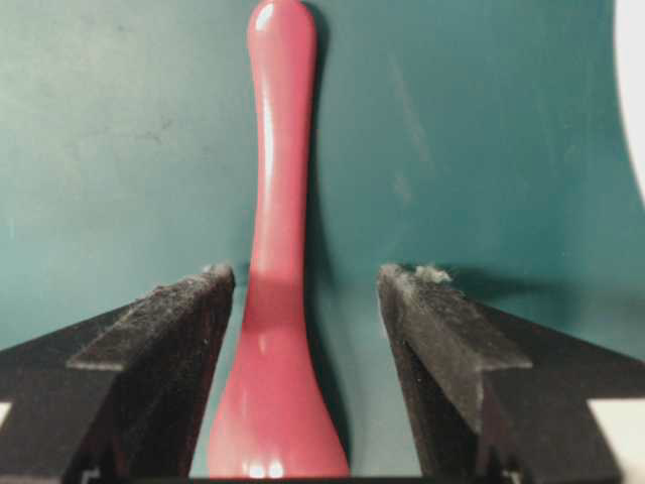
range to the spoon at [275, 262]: 150 millimeters
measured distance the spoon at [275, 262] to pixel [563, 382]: 79 millimeters
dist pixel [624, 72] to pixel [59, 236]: 145 millimeters
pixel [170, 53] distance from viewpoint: 159 millimeters
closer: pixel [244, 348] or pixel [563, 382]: Pixel [563, 382]
